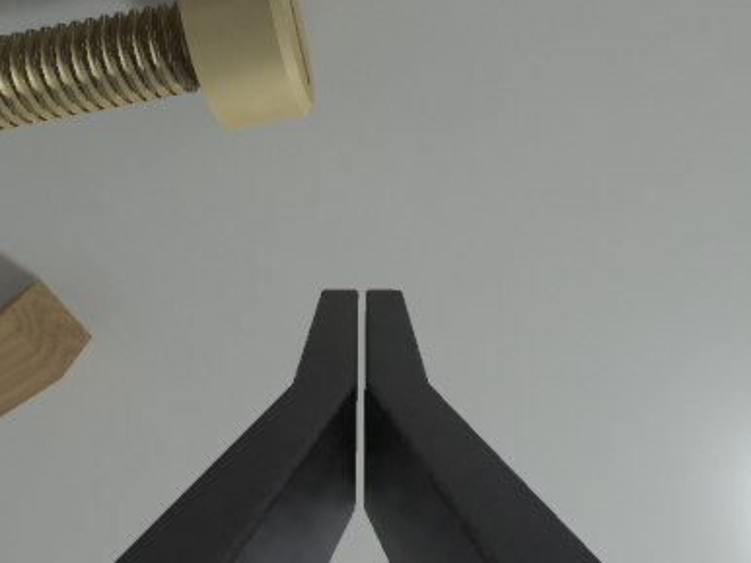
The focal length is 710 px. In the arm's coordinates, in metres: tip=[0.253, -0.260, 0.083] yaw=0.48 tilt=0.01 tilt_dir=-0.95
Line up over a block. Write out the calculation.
Block: pixel (16, 349)
Going straight down, the gripper lands at: (362, 203)
Error right in the image ≈ -0.083 m
Error up in the image ≈ -0.032 m
Image right, in the arm's axes = (cos(yaw), sin(yaw)) = (cos(0.48), sin(0.48)) = (0.887, 0.462)
Image up, in the arm's axes = (-sin(yaw), cos(yaw)) = (-0.462, 0.887)
Move = error right × image right + error up × image up = -0.083 × (0.887, 0.462) + (-0.032) × (-0.462, 0.887) = (-0.059, -0.067) m
Goal = tip + move = (0.253, -0.260) + (-0.059, -0.067) = (0.194, -0.327) m
Length of the move = √((-0.059)² + (-0.067)²) = 0.089 m
Lined up already (within 0.02 m)? 0.089 ≥ 0.02, so no
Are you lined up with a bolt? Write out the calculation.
Bolt: pixel (135, 55)
Going straight down, the gripper lands at: (362, 203)
Error right in the image ≈ -0.047 m
Error up in the image ≈ 0.040 m
Image right, in the arm's axes = (cos(yaw), sin(yaw)) = (cos(0.48), sin(0.48)) = (0.887, 0.462)
Image up, in the arm's axes = (-sin(yaw), cos(yaw)) = (-0.462, 0.887)
Move = error right × image right + error up × image up = -0.047 × (0.887, 0.462) + 0.040 × (-0.462, 0.887) = (-0.060, 0.014) m
Goal = tip + move = (0.253, -0.260) + (-0.060, 0.014) = (0.193, -0.246) m
Length of the move = √((-0.060)² + 0.014²) = 0.062 m
Lined up (within 0.02 m)? 0.062 ≥ 0.02, so no
